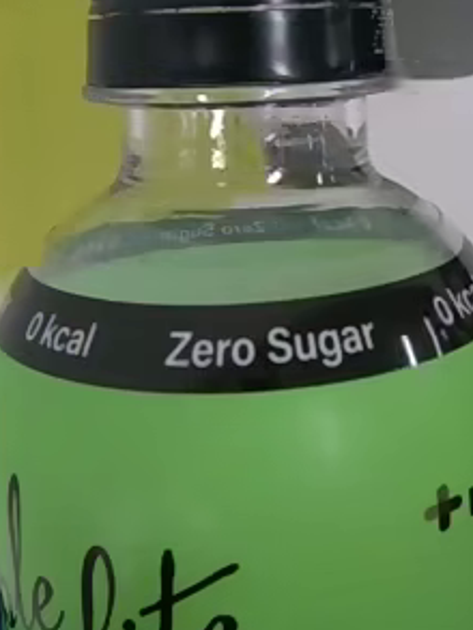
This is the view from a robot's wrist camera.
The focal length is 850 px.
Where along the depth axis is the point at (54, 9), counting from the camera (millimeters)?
approximately 184 millimeters

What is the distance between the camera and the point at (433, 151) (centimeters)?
approximately 40.9 centimeters

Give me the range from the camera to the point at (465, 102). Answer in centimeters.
approximately 41.8 centimeters

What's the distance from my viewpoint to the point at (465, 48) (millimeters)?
approximately 396 millimeters

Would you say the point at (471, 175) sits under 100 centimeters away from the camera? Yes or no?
yes

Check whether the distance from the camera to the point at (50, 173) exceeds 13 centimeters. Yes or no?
yes

